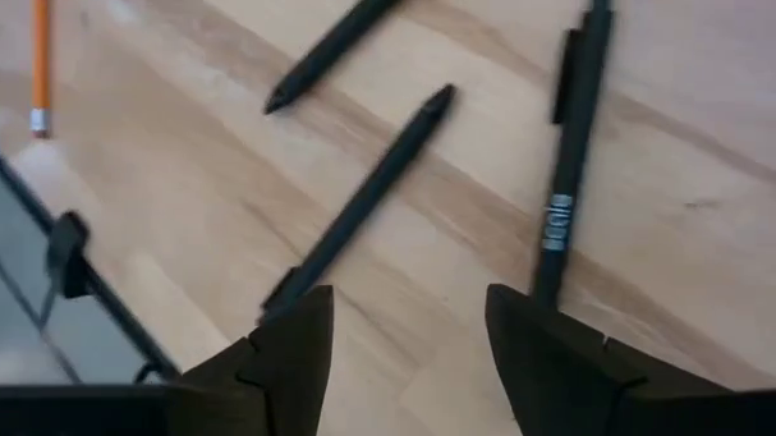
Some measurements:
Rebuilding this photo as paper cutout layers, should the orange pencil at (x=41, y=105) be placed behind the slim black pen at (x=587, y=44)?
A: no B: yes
B

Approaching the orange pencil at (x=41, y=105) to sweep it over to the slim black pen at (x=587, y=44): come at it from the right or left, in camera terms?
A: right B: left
B

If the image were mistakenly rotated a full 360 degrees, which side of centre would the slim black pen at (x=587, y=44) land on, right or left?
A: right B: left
A

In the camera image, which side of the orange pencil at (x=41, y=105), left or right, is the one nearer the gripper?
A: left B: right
B

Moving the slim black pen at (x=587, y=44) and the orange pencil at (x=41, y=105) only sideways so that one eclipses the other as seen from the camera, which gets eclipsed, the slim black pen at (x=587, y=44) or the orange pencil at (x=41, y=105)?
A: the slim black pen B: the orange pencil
B

